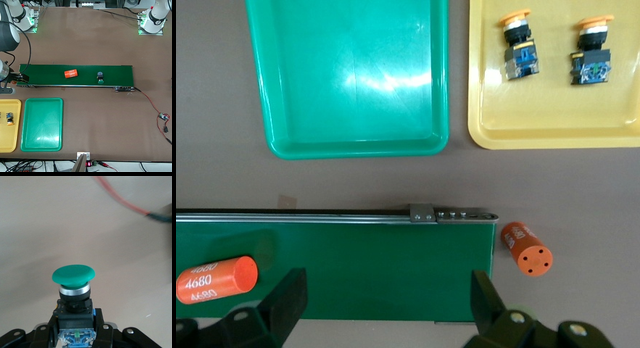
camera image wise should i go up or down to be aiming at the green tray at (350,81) up
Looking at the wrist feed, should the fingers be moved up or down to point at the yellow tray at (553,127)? up
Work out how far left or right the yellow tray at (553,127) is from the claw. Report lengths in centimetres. right: 21.7 centimetres
